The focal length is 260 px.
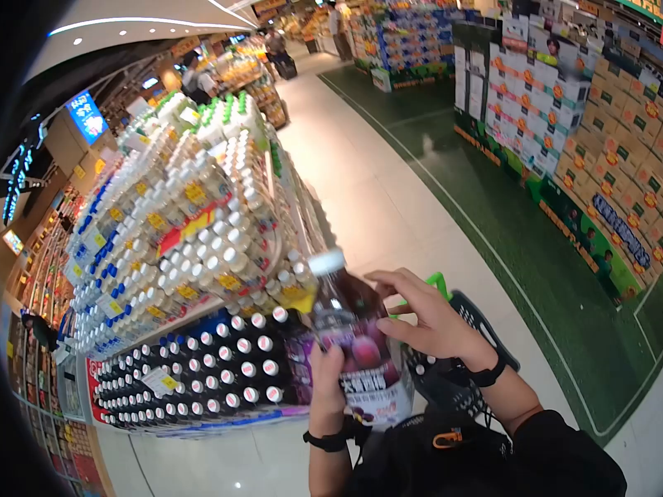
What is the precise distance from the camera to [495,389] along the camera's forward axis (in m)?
0.280

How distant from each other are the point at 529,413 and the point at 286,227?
1.019 meters

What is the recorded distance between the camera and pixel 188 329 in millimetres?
1057

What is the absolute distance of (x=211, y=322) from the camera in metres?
1.105

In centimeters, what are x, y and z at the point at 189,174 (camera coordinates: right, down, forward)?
(-45.3, -22.6, 68.4)

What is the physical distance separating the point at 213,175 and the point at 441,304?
72.2 cm

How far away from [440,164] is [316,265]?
253.0 cm

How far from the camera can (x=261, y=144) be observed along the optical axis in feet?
4.059

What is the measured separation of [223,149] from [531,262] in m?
2.172

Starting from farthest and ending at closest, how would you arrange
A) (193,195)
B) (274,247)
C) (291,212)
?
(291,212) → (274,247) → (193,195)

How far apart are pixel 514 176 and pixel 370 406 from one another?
2463 millimetres

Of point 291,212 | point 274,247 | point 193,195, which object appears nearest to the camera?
point 193,195

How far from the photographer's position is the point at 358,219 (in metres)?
2.164

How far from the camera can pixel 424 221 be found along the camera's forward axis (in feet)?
6.665

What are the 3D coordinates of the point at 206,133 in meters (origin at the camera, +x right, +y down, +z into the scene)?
(-0.651, -0.566, 1.074)

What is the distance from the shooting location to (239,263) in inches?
26.85

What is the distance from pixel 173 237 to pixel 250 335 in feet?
1.512

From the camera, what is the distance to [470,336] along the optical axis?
26.4cm

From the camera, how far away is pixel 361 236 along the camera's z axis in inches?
80.45

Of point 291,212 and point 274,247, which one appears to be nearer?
point 274,247

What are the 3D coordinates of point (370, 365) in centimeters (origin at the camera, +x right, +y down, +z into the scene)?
(3.8, 12.2, 24.4)
